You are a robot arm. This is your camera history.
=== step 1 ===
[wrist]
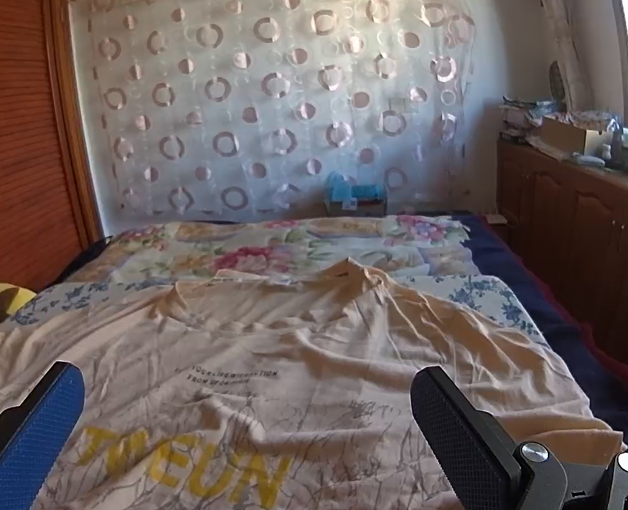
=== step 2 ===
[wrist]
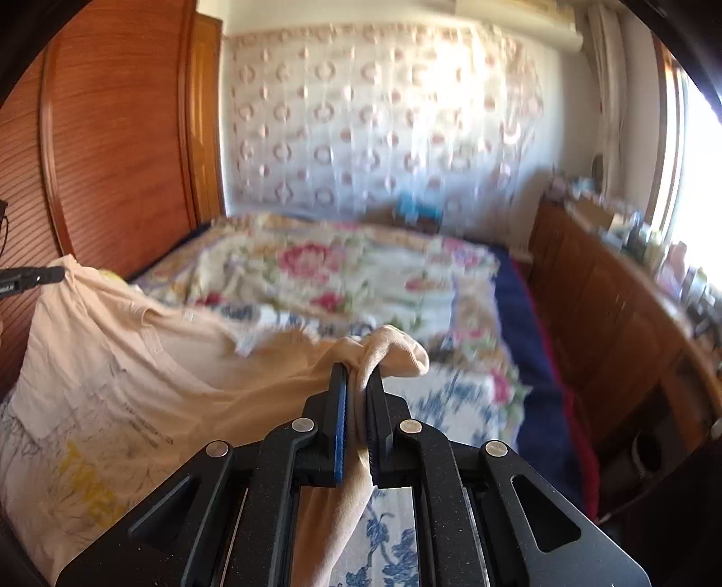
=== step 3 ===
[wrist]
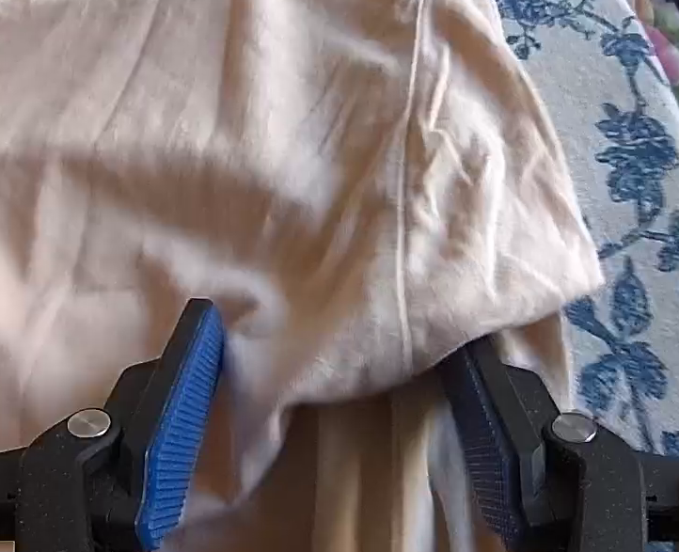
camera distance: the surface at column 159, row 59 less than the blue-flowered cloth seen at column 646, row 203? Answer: Nope
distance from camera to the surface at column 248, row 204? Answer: 14 cm
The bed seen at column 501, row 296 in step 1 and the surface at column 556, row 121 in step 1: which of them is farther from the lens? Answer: The surface at column 556, row 121 in step 1
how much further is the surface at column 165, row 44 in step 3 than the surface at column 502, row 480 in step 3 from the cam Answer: 9 cm
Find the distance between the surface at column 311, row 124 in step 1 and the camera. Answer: 206 cm
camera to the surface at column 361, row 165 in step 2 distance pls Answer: 176 cm
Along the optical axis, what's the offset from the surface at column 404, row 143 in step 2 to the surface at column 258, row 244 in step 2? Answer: -47 cm
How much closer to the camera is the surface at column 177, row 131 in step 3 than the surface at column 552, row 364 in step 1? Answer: 16 cm
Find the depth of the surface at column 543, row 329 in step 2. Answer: 77 cm
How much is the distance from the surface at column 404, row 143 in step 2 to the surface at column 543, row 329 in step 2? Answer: 145 cm
